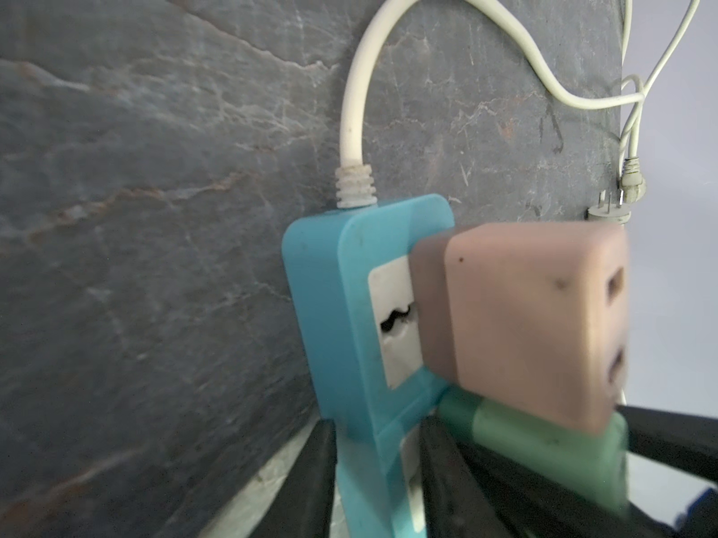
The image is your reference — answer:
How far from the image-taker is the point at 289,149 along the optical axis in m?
0.10

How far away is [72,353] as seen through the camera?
2.69 inches

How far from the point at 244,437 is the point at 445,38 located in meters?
0.17

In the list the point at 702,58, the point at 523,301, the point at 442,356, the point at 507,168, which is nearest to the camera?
the point at 523,301

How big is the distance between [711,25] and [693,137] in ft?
0.39

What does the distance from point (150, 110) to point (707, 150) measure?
566mm

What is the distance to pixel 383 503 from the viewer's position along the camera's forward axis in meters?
0.09

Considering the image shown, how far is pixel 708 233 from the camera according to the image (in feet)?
1.19

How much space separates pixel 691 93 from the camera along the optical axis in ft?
1.17

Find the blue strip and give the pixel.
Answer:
(355,279)

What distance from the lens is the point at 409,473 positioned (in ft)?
0.30

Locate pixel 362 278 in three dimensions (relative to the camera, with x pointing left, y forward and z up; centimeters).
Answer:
(-0.1, 7.8, -0.2)

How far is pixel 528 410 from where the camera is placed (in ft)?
0.23

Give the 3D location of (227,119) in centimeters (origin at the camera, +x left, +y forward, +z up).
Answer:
(3.6, 8.4, 3.9)

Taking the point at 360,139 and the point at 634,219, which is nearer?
the point at 360,139

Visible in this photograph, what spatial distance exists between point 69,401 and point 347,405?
0.06m

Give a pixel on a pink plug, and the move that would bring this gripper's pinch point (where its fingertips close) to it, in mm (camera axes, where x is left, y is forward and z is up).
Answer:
(527, 316), offset (-33, -32, 40)

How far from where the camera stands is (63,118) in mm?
65

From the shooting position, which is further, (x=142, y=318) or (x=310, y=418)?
(x=310, y=418)
